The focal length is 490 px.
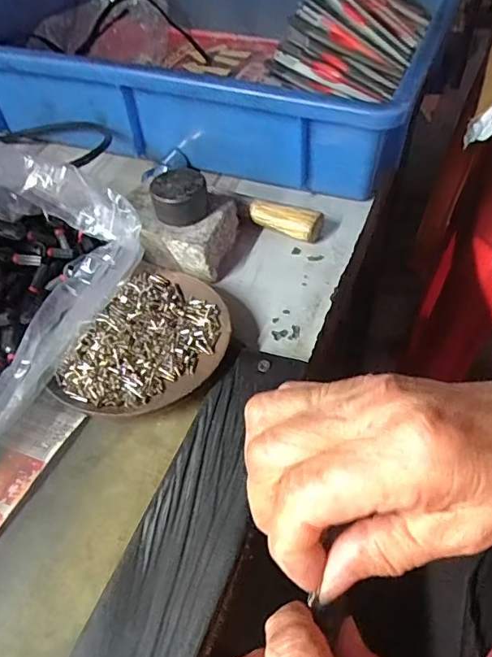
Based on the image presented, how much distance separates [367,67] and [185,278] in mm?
257

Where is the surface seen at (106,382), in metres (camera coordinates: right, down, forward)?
(-0.079, 0.033, 0.281)

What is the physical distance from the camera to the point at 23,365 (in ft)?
0.908

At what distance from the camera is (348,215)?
1.334ft

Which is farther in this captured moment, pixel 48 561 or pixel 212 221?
pixel 212 221

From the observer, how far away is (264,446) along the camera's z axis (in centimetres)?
16.2

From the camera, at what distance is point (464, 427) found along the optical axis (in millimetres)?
144

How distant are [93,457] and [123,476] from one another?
0.072ft

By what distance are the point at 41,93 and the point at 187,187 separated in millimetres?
200

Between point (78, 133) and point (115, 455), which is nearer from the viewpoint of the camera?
point (115, 455)

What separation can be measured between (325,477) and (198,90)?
32.8 centimetres

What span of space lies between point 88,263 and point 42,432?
0.114 m

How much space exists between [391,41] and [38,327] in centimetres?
38.3

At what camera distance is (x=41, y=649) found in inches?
7.81

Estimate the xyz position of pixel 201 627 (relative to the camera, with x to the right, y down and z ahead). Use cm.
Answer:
(-1.9, 12.8, 19.3)

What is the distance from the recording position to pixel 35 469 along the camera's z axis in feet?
0.841

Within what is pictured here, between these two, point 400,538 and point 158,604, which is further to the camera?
point 158,604

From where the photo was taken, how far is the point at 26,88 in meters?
0.460

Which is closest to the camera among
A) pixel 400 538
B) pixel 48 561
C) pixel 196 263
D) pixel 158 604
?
pixel 400 538

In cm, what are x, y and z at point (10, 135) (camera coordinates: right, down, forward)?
(-22.2, -17.5, 50.8)

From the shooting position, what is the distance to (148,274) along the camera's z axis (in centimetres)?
33.9

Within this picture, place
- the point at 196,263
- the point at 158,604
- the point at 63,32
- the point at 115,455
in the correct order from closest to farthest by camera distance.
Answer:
the point at 158,604 < the point at 115,455 < the point at 196,263 < the point at 63,32

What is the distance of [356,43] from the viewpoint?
0.453 metres
